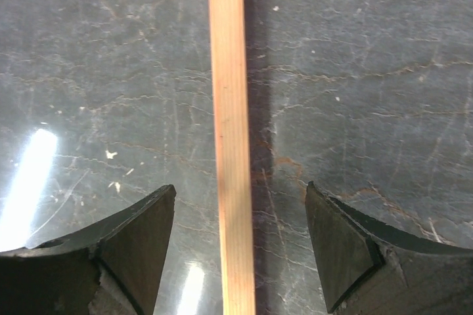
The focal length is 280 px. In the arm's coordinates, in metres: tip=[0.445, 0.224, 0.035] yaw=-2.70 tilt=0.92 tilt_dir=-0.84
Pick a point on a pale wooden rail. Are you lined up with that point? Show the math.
Pale wooden rail: pixel (234, 249)
Where the gripper would land if lowered straight down: (249, 186)
Gap right in the picture: about -0.008 m
Gap up in the picture: about -0.037 m
Picture right, in the arm's axes = (cos(yaw), sin(yaw)) = (cos(-2.70), sin(-2.70)) = (-0.904, -0.427)
Picture up, in the arm's axes = (-sin(yaw), cos(yaw)) = (0.427, -0.904)
Move = gap right * picture right + gap up * picture up = -0.008 * (-0.904, -0.427) + (-0.037) * (0.427, -0.904) = (-0.009, 0.037) m
Target = tip + move = (0.445, 0.224) + (-0.009, 0.037) = (0.436, 0.261) m
Distance to move = sqrt((-0.009)^2 + 0.037^2) = 0.038 m
Lined up (within 0.02 m)? 0.038 >= 0.02, so no
